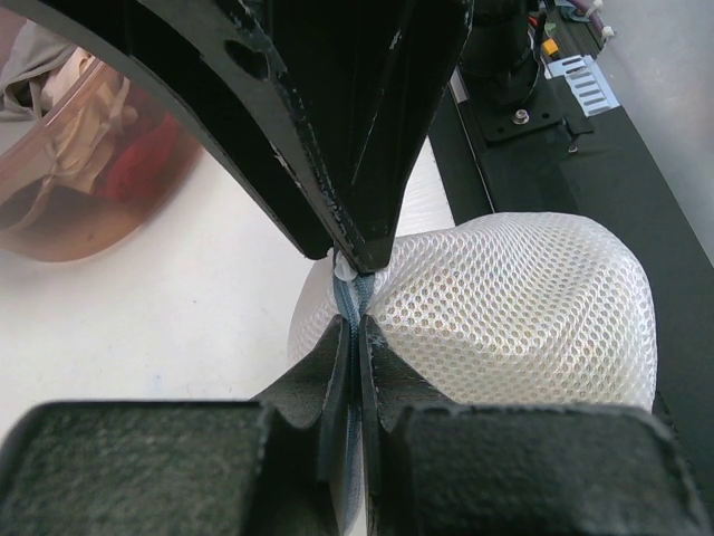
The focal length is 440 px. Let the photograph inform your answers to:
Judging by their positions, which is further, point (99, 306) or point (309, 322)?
point (99, 306)

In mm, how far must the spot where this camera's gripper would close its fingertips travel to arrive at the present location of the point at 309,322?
31

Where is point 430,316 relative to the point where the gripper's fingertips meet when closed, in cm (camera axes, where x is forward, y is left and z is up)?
(1.3, -2.8, 0.2)

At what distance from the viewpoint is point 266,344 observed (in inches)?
15.42

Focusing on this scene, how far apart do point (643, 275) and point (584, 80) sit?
0.297m

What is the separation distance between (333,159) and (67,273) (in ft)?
1.630

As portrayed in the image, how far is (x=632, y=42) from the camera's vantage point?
40.6 centimetres

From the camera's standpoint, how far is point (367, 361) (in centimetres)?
10.2

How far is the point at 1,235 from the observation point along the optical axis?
0.417 meters

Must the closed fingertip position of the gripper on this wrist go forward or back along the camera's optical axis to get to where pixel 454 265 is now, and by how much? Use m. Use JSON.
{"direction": "forward", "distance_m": 0.021}

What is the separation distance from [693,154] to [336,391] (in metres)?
0.404

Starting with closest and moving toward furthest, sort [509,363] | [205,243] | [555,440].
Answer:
[555,440] → [509,363] → [205,243]

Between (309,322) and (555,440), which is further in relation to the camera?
(309,322)

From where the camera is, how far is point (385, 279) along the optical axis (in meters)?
0.162

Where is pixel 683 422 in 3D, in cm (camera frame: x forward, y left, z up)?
(28.9, -21.6, -9.8)

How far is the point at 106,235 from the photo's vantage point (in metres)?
0.472

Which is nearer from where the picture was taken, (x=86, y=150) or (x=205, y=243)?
(x=86, y=150)

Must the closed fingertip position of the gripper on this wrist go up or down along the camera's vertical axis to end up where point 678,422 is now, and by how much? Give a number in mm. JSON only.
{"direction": "down", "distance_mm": 82}

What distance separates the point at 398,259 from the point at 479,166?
0.267 m

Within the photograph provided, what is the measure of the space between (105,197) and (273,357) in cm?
24.4

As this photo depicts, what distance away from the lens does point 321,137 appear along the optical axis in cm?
10.4

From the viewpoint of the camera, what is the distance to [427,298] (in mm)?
163

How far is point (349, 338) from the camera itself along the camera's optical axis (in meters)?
0.126

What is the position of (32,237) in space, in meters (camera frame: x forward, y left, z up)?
(0.439, 0.331, 0.038)

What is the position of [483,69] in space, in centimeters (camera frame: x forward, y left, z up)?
(41.0, -11.7, 19.3)

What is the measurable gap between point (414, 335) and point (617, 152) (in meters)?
0.313

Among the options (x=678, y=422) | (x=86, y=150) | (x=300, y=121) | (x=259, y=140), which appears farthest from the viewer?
(x=86, y=150)
